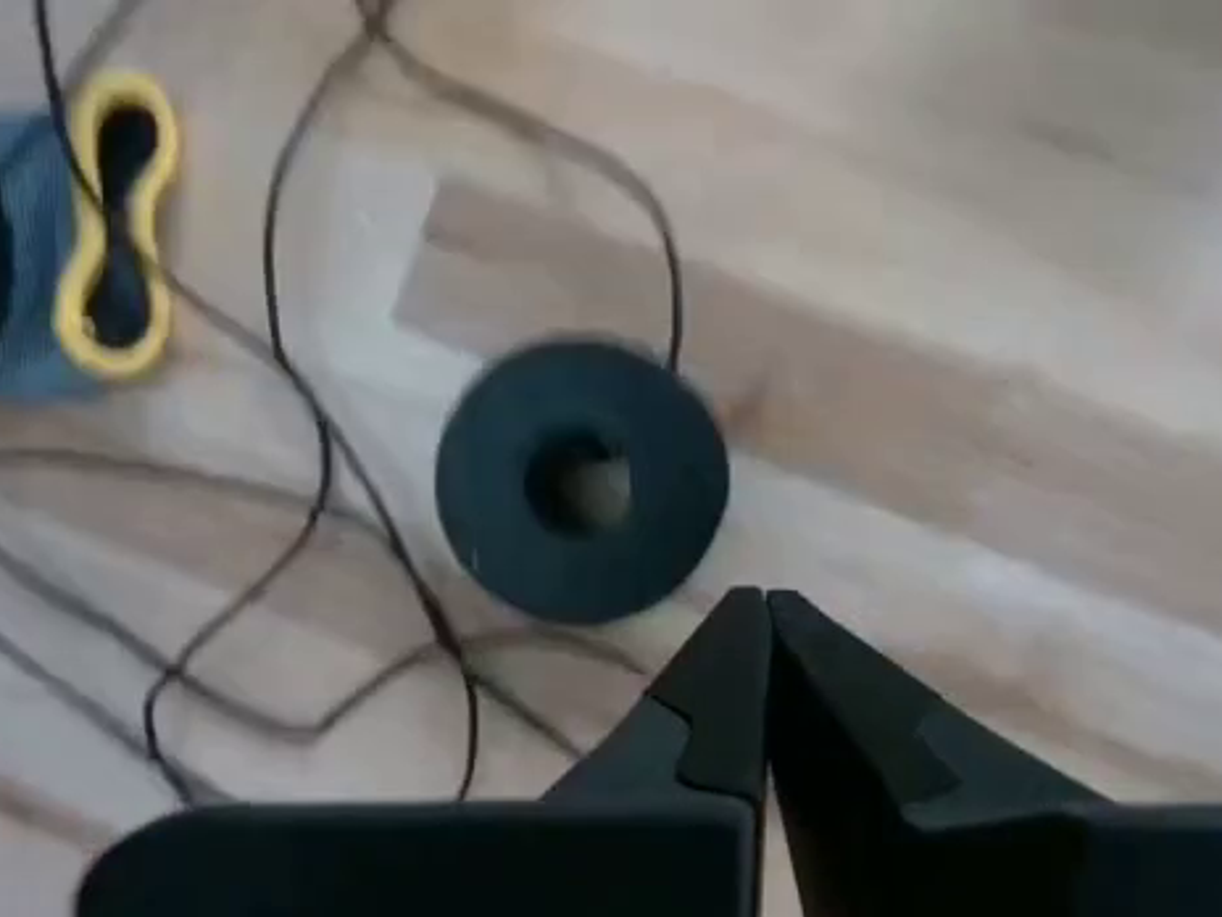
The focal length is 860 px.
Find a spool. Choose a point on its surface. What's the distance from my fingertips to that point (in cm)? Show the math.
Where the fingertips would meet: pixel (771, 623), depth: about 10.9 cm
Spool: pixel (580, 449), depth: about 20.9 cm
Forward = object depth - fingertip depth = 20.9 - 10.9 = 10.0 cm
Right of the fingertips: about -3.7 cm
Down from the fingertips: about -2.5 cm
Straight-line distance = sqrt(forward^2 + right^2 + down^2) = sqrt(10.0^2 + (-3.7)^2 + (-2.5)^2) = 11.0 cm
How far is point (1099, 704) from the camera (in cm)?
22.1
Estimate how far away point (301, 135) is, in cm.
23.6
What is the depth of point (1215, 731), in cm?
21.9
